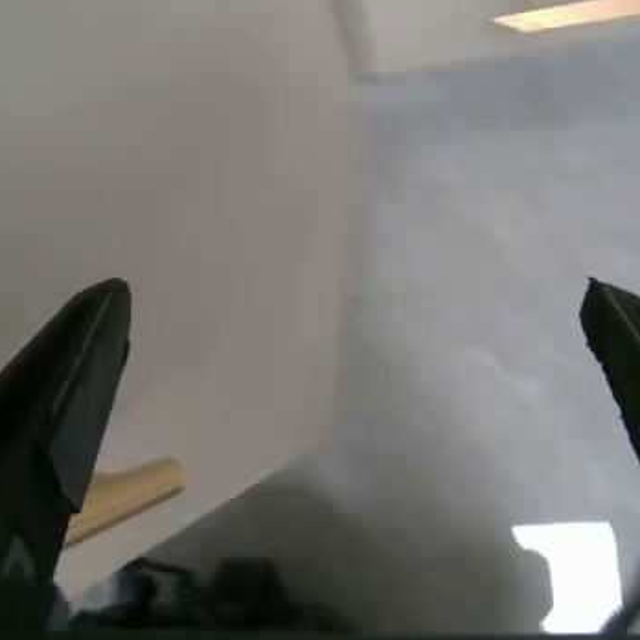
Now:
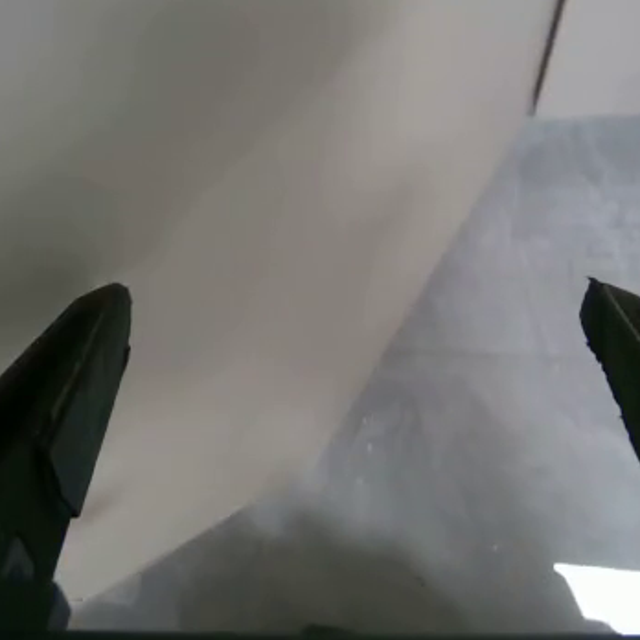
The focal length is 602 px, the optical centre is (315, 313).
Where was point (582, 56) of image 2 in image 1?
[382, 13]
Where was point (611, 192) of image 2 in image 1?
[453, 136]
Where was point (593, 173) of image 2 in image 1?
[436, 122]
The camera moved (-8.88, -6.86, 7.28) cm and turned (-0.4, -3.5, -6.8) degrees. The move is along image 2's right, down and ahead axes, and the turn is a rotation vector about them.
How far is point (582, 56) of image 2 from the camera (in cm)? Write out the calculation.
Same point in image 1: (382, 13)
Lens distortion: small
Corrected for the turn = (382, 13) rotated by (0.4, 3.5, 6.8) degrees = (456, 17)
Shift in x = 456 - 582 = -126 px
Pixels from centre = 456 - 315 = 141 px
Depth = (focal length × move right - pixels from centre × move ahead) / shift = (602 × (-8.88) - 141 × 7.28) / (-126) = (-5345.76 - 1026.48) / (-126) = -6372.24 / (-126) = 50.6 cm
